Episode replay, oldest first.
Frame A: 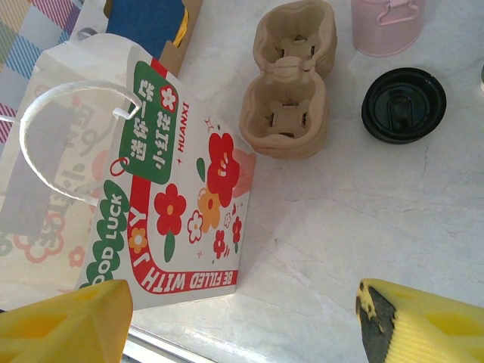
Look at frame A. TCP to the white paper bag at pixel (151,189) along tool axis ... 14.7 cm
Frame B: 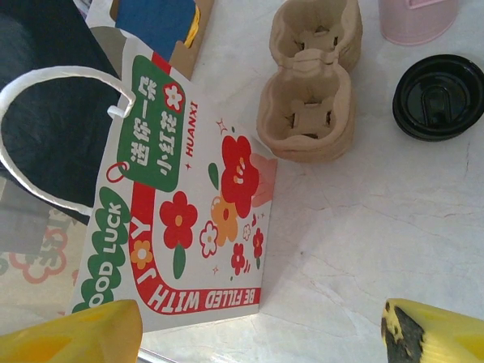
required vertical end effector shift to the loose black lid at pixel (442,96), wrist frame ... Up by 1.5 cm
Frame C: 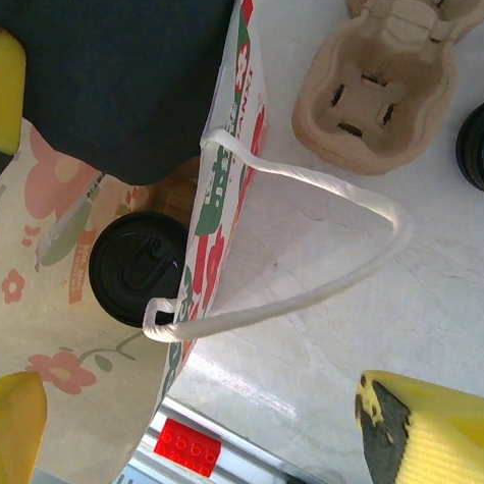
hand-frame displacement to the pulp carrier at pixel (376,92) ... Right by 15.5 cm, up by 3.6 cm, forward by 29.7 cm
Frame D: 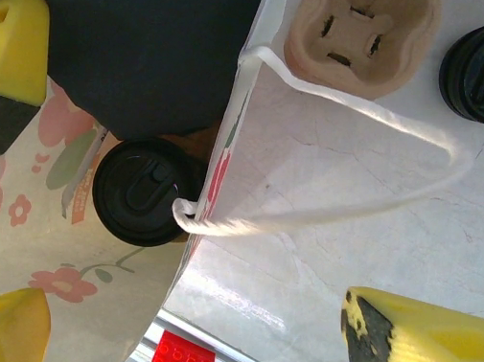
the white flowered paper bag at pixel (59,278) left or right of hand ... Left
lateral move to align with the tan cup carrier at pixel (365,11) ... Right by 15.8 cm
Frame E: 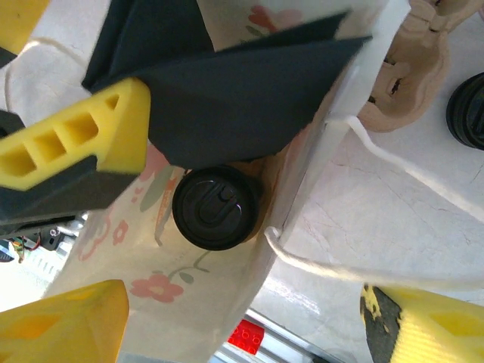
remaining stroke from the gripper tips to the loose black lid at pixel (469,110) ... 27.0 cm
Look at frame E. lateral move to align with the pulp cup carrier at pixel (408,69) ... Right by 18.8 cm
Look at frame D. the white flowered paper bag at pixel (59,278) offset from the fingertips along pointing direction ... 8.4 cm
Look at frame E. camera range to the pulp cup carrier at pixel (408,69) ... 33.2 cm
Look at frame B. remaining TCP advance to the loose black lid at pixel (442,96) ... 30.1 cm
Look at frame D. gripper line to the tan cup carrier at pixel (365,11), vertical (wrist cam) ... Up by 4.8 cm
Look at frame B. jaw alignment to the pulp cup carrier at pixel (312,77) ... Right by 6.3 cm, up by 3.3 cm
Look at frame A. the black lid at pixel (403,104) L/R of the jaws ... Right
